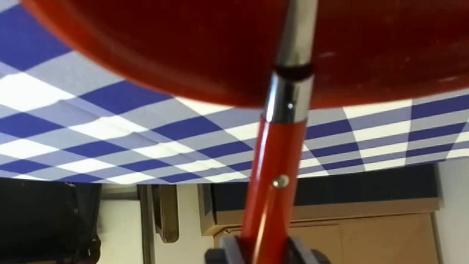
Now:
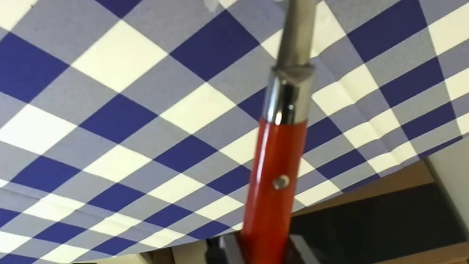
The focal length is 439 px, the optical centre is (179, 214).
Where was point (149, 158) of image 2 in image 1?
hidden
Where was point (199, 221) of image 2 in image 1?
hidden
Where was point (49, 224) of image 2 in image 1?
[144, 157]
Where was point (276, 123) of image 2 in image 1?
moved
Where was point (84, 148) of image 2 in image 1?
[241, 115]
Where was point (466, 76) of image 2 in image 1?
out of view
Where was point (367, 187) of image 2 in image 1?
hidden
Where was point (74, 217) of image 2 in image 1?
[169, 155]
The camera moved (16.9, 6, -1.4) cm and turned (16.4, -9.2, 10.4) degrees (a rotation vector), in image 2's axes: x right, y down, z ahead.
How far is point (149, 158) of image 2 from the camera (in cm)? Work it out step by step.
Match in image 1: hidden, so can't triangulate
Depth by eye ~ 37.7 cm
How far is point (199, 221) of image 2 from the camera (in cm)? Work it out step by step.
Match in image 1: hidden, so can't triangulate
Depth by eye ~ 52.5 cm
